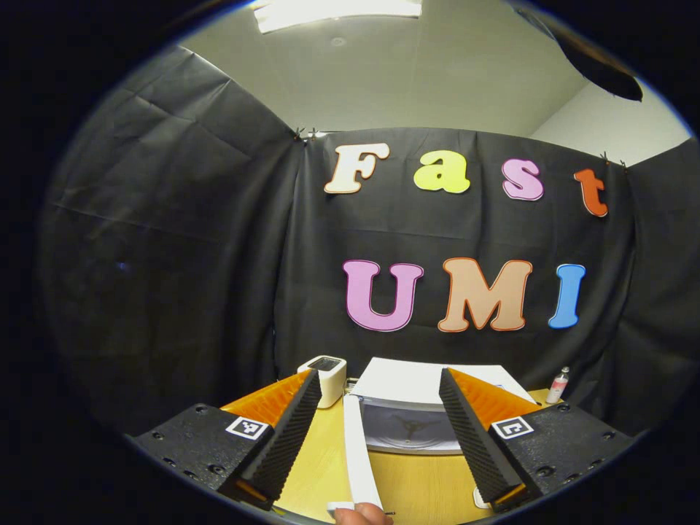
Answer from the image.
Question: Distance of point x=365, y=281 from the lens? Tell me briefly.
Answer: Somewhere near 0.856 metres.

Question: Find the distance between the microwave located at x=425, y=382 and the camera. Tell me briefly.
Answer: Depth: 0.449 metres.

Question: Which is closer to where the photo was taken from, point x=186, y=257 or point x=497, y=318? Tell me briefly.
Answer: Pretty sure it's point x=186, y=257.

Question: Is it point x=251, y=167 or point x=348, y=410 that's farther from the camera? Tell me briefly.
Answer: Point x=251, y=167 is farther.

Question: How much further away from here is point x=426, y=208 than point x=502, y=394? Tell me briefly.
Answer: Point x=426, y=208 sits 0.748 metres further back.

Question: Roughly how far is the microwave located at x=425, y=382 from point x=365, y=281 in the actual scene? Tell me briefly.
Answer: It comes to 0.482 metres.

